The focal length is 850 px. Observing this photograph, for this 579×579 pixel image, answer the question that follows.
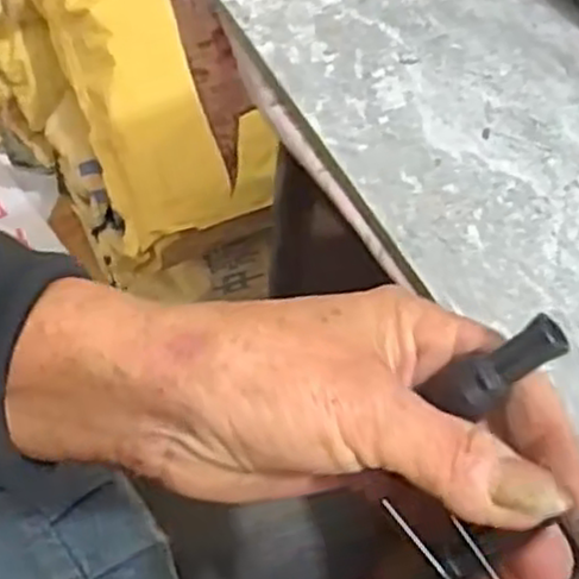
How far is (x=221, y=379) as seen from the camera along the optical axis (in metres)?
0.22

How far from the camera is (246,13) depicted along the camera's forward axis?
15.43 inches

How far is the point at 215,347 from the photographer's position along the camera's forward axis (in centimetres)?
22.7

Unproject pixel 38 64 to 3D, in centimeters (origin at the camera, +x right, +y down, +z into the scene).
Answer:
(-34.6, -31.0, 120.2)

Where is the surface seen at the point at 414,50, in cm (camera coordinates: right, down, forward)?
(5.8, -11.0, 39.1)

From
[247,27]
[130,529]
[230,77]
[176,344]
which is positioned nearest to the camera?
[176,344]

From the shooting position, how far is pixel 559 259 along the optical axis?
1.130 feet

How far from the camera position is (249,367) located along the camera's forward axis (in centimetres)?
22.3

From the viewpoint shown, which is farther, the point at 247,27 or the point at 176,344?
the point at 247,27

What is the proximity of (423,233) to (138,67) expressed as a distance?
655 millimetres

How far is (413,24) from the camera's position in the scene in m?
0.40

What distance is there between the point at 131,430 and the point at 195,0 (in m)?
0.28

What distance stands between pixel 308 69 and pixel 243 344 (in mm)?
192

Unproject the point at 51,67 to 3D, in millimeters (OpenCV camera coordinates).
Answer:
(-330, -309, 1208)

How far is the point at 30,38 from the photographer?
1.19m

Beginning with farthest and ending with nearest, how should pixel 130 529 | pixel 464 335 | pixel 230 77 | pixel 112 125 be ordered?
pixel 112 125 > pixel 230 77 > pixel 130 529 > pixel 464 335

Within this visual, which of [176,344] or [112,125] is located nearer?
[176,344]

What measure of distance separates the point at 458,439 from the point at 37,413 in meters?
0.12

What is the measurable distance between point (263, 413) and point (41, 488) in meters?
0.27

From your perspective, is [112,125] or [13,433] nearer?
[13,433]

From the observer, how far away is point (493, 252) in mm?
344

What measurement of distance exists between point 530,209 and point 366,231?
70mm

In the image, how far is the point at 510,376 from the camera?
239 millimetres
